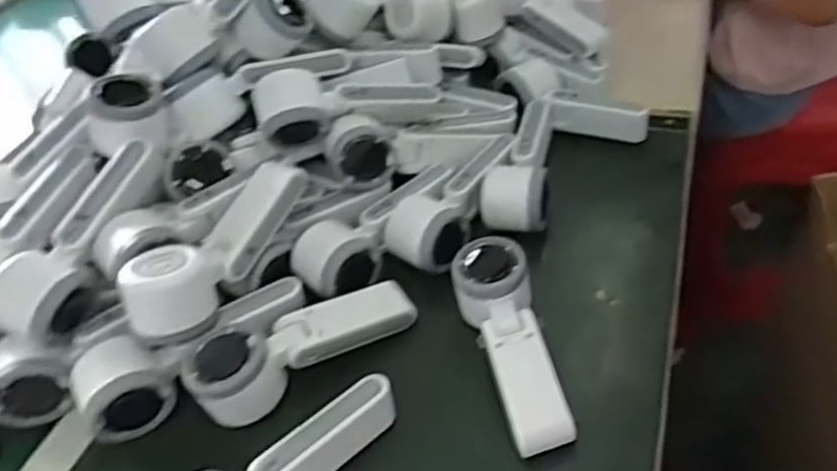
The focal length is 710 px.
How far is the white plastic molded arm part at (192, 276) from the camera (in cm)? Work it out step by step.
Edge pixels: (124, 313), (307, 182)
True size ≈ 17.7 cm
Apparent size = √((307 − 124)² + (313 − 182)²) = 225 px
Distance = focal length × true size ÷ apparent size = 710 × 17.7 ÷ 225 = 55.9 cm
